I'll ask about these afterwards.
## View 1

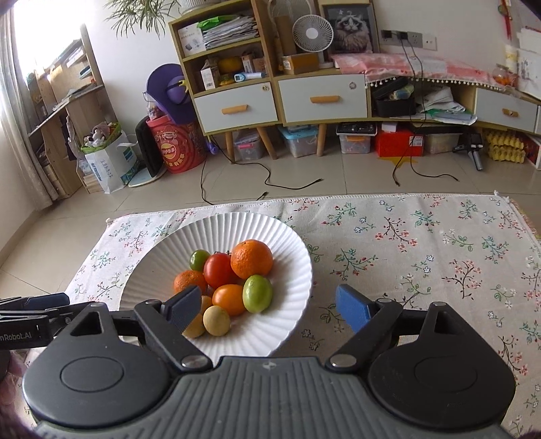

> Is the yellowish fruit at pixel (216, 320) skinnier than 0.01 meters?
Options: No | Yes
No
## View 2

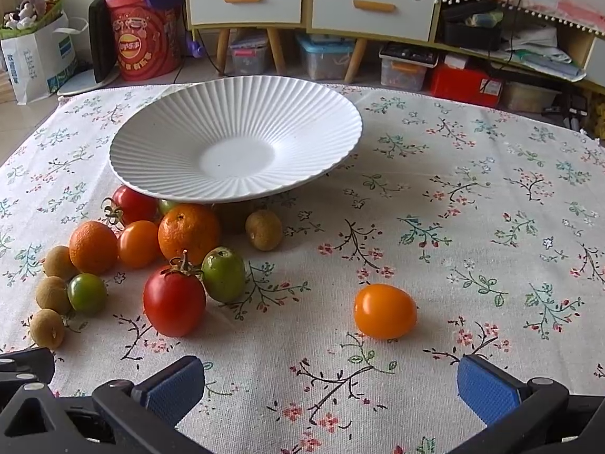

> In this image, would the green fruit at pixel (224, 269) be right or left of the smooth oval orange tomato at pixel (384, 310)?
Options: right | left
left
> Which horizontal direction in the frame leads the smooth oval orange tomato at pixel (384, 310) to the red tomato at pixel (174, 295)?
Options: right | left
left
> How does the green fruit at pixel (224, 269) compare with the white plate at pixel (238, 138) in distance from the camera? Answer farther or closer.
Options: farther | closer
closer
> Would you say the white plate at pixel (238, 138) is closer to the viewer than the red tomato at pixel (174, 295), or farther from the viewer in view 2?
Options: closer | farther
farther
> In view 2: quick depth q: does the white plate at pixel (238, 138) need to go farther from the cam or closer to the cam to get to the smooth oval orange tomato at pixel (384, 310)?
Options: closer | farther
closer
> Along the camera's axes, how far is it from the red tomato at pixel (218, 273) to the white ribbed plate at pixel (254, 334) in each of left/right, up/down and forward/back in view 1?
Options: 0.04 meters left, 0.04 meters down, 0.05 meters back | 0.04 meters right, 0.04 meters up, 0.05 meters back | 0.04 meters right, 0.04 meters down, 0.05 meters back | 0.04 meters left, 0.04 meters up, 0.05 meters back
0.04 meters right, 0.04 meters down, 0.05 meters back
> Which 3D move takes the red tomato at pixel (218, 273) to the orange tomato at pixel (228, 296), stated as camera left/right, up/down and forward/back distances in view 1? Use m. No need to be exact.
0.01 meters right, 0.02 meters down, 0.02 meters back
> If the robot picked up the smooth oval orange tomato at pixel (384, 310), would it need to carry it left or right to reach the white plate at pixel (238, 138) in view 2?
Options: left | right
left
